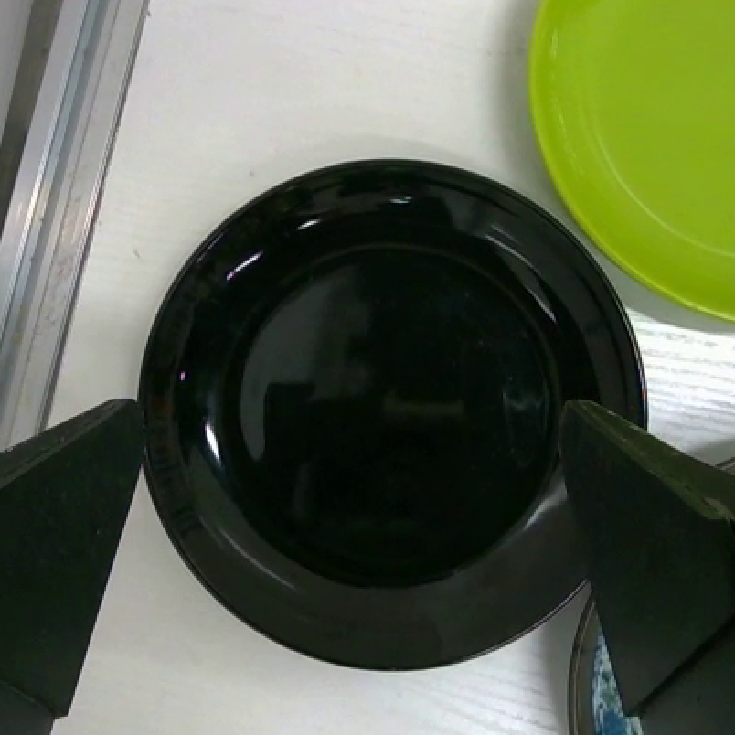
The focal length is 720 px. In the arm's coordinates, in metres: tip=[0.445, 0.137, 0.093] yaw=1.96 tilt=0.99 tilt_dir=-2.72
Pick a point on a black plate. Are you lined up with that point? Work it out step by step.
Black plate: pixel (372, 348)
Going straight down, the gripper lands at: (379, 414)
Offset right in the image ≈ -0.002 m
Offset up in the image ≈ 0.019 m
Image right, in the arm's axes = (cos(yaw), sin(yaw)) = (cos(1.96), sin(1.96)) = (-0.379, 0.925)
Image up, in the arm's axes = (-sin(yaw), cos(yaw)) = (-0.925, -0.379)
Move = offset right × image right + offset up × image up = -0.002 × (-0.379, 0.925) + 0.019 × (-0.925, -0.379) = (-0.017, -0.009) m
Target = tip + move = (0.445, 0.137) + (-0.017, -0.009) = (0.428, 0.128) m
Length of the move = √((-0.017)² + (-0.009)²) = 0.019 m
Lined up (within 0.02 m)? 0.019 < 0.02, so yes
